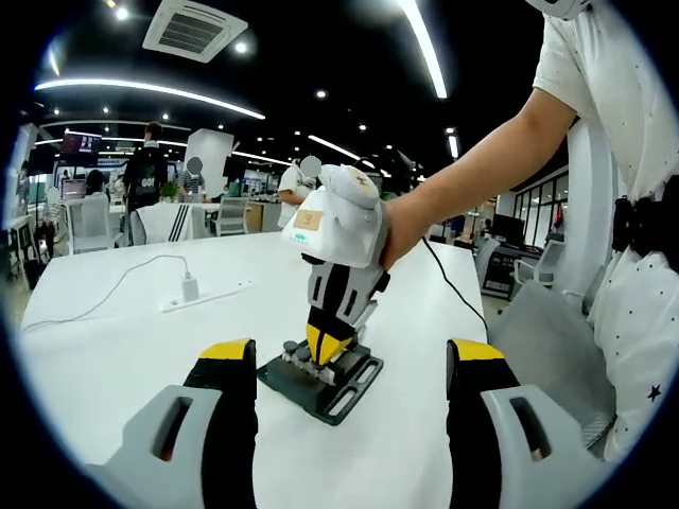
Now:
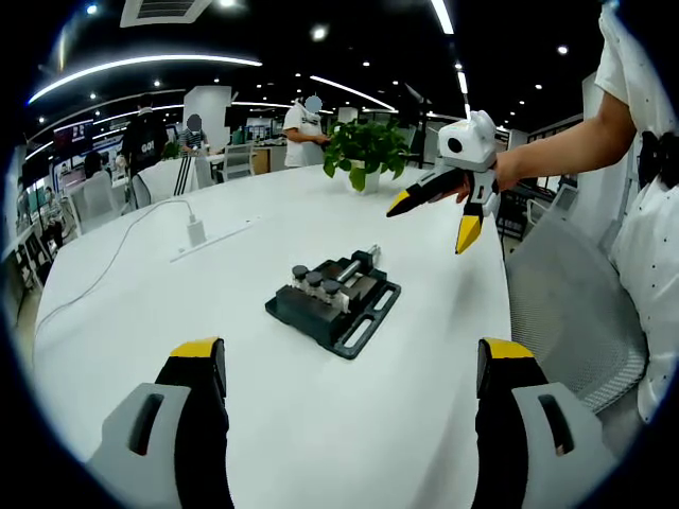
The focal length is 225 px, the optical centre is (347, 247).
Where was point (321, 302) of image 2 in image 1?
[309, 375]
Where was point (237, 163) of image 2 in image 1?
[231, 216]
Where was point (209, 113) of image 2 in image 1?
[210, 159]
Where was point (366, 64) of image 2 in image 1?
[363, 127]
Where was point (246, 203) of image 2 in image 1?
[239, 263]
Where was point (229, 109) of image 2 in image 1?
[229, 159]
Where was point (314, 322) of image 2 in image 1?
[302, 393]
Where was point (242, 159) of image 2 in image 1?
[236, 212]
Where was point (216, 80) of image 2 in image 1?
[221, 126]
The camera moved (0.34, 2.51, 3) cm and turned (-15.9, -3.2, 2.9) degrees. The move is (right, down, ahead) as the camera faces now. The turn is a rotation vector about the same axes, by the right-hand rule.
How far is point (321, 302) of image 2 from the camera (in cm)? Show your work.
In image 1: (309, 375)
Lens distortion: too large to triangulate
Estimated depth ≈ 23.9 cm
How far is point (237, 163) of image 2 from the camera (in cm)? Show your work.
In image 1: (231, 216)
Lens distortion: too large to triangulate
Estimated depth ≈ 285.1 cm
